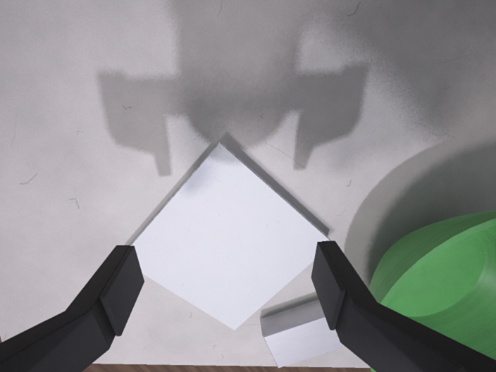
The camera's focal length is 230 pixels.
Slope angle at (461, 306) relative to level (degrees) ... 48 deg
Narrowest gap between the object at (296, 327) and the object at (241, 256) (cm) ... 1.4 cm
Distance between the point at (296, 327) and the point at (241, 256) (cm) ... 6.9 cm
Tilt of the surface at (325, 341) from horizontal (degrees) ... 0 deg
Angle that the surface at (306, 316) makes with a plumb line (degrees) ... 0 deg
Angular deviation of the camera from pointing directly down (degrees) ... 19 deg
